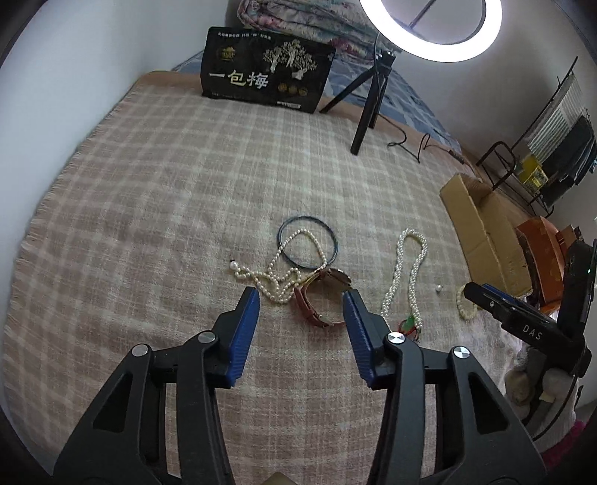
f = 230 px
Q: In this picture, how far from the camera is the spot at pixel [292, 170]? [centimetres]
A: About 31.3 centimetres.
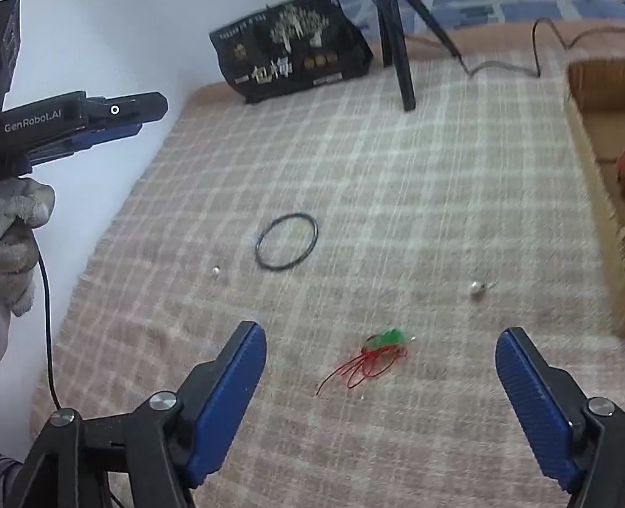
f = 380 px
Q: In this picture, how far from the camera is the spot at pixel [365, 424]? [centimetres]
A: About 25.0 centimetres.
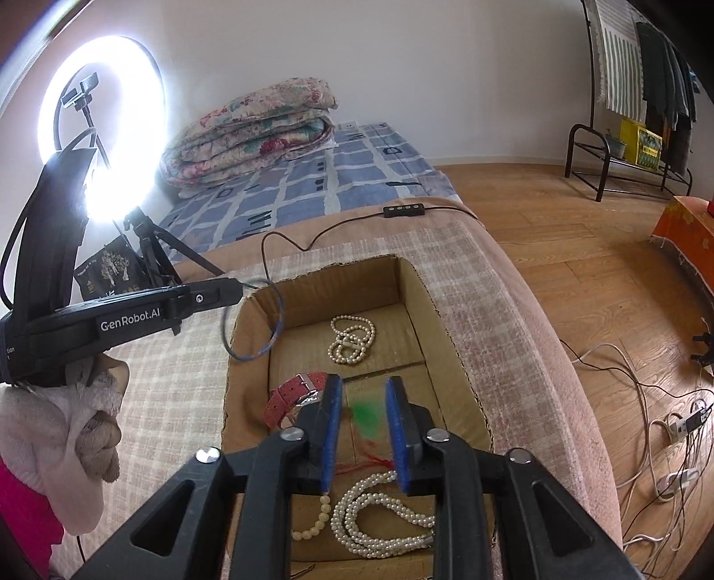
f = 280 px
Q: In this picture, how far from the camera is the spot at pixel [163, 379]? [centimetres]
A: About 29.4 centimetres.
